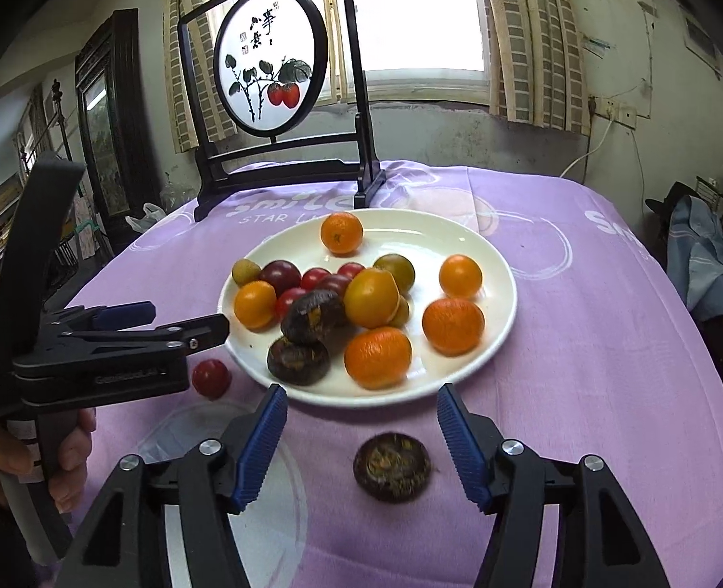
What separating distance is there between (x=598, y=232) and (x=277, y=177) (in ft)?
1.774

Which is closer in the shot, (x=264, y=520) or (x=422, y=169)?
(x=264, y=520)

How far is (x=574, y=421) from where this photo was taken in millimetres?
146

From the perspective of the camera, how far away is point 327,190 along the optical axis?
500 mm

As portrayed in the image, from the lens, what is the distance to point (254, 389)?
204 millimetres

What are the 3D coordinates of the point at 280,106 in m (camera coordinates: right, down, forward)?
(-0.132, -0.313, 0.407)

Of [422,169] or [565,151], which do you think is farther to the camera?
[565,151]

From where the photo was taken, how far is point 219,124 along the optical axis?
0.981m

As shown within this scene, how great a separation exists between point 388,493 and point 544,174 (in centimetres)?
113.3

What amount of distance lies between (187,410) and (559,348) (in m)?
0.299

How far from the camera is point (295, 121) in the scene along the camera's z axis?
40.9 centimetres

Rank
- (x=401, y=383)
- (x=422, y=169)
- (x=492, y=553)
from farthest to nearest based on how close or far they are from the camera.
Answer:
(x=422, y=169) > (x=401, y=383) > (x=492, y=553)

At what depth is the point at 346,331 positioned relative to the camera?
0.761ft

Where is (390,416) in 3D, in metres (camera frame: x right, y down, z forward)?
(0.019, 0.079, 0.179)

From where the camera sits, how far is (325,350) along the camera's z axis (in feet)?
0.652

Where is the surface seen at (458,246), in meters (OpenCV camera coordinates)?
(0.099, -0.050, 0.292)

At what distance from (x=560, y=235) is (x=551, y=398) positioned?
241 mm

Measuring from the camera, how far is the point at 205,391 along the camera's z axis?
0.191 meters

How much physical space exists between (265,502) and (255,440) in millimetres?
101

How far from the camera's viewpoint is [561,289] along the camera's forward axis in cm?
24.1

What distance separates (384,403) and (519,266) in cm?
21.6

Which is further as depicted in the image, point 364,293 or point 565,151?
point 565,151

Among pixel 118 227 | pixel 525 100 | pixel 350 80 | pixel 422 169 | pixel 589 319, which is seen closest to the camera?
pixel 589 319
